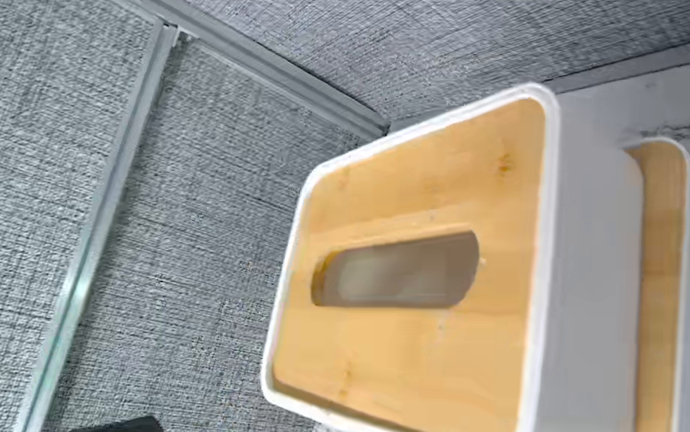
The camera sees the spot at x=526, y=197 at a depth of 6.4 in.
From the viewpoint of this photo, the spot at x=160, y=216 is 31.9 in away.
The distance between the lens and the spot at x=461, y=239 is 7.3 in.
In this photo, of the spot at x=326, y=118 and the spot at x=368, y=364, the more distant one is the spot at x=326, y=118.
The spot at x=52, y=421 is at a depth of 29.1 in.
